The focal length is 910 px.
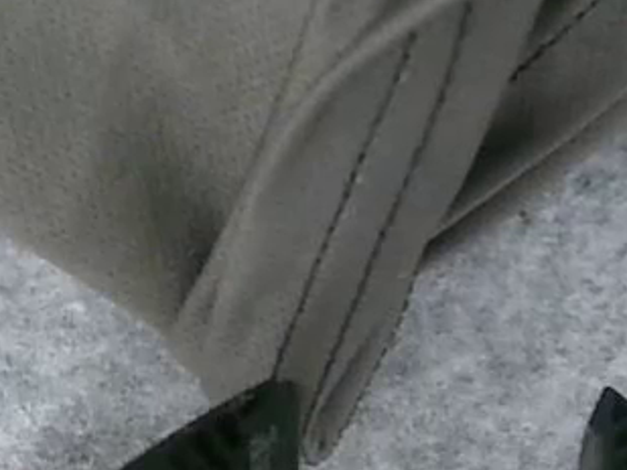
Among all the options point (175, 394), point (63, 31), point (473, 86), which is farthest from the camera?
point (175, 394)

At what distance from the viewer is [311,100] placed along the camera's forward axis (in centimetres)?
11.0

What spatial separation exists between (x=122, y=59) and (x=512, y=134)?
5.6 centimetres

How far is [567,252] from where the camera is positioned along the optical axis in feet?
0.445

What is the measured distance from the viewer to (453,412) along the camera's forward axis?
15.1 cm

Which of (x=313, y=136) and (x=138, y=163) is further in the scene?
(x=138, y=163)

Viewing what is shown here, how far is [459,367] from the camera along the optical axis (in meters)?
0.147

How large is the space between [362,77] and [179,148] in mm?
39

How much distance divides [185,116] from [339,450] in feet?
0.208

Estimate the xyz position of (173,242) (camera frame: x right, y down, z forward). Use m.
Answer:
(-0.022, 0.001, 0.142)

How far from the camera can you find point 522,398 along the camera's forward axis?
148 millimetres

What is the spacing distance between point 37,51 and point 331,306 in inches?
2.18

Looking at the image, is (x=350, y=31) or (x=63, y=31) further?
(x=63, y=31)

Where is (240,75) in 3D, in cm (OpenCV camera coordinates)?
(-1.0, -2.2, 13.0)

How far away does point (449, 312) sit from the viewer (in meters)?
0.143

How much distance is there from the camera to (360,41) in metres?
0.106

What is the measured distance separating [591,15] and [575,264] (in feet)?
0.126

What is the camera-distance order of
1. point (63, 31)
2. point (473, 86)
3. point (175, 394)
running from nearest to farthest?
point (473, 86)
point (63, 31)
point (175, 394)

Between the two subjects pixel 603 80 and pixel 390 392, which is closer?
pixel 603 80

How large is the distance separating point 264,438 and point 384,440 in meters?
0.044

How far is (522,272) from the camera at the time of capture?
13.8cm

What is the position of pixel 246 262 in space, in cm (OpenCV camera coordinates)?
(-0.9, 0.4, 12.5)

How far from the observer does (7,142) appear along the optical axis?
0.458 ft
